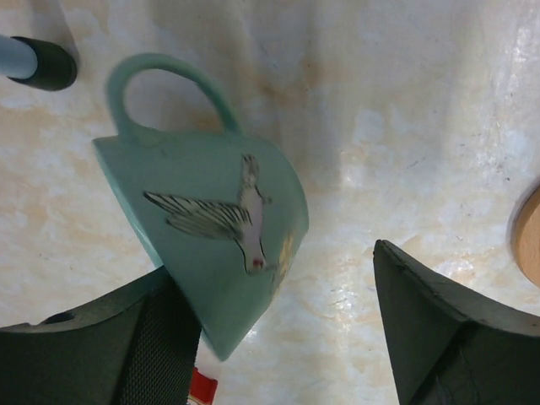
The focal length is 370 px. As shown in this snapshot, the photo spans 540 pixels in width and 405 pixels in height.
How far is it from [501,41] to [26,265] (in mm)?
290

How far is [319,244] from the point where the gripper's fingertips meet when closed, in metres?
0.053

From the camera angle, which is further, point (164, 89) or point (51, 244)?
point (51, 244)

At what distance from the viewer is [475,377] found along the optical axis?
64 millimetres

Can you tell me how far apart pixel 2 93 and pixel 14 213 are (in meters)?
0.076

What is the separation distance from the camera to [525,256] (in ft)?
0.567

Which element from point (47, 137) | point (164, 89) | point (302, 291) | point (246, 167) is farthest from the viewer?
point (302, 291)

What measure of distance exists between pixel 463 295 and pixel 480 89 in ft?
0.316

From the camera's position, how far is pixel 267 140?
0.169 meters

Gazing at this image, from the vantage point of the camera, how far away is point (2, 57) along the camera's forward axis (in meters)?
0.126

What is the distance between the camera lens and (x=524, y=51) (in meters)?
0.132

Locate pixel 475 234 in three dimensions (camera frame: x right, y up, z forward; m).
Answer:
(0.105, -0.017, 0.179)

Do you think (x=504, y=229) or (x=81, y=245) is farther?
(x=81, y=245)

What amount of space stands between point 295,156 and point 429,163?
0.202ft

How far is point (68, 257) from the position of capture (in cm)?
23.6

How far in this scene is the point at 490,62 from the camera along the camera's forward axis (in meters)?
0.136

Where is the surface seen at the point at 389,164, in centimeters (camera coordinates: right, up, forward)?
(5.6, 1.7, 16.6)

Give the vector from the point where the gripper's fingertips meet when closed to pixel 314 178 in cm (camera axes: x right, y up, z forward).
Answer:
(1.2, 3.1, 2.8)

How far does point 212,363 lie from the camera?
0.910ft

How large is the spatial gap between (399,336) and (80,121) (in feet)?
0.555

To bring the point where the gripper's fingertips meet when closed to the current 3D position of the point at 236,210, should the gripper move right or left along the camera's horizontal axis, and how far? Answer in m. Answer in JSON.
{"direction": "left", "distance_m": 0.020}

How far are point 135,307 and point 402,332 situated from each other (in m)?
0.075

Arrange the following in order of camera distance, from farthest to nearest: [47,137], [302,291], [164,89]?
1. [302,291]
2. [47,137]
3. [164,89]

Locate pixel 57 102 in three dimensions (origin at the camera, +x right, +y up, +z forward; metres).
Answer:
(-0.100, 0.047, 0.177)

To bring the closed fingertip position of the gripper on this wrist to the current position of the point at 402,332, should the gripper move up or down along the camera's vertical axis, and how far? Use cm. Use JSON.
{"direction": "down", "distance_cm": 1.9}

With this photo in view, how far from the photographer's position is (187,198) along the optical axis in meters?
0.107

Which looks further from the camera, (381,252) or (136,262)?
(136,262)
